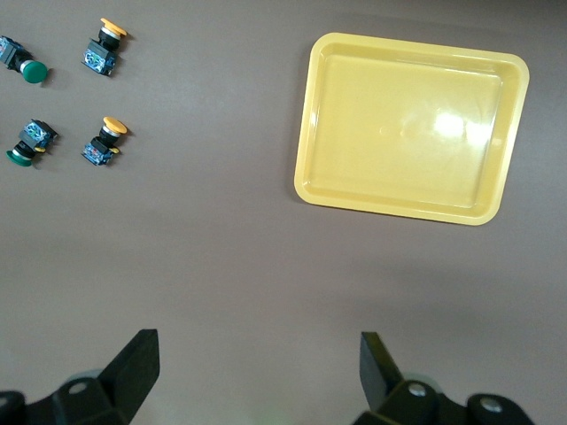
- What would you say the width of the yellow tray is (mm)? Answer in a sentence.
- The estimated width of the yellow tray is 335 millimetres.
- Give the depth of the yellow tray relative to the camera. Answer in mm. Answer in a sentence.
- Seen from the camera, the yellow tray lies at a depth of 558 millimetres.
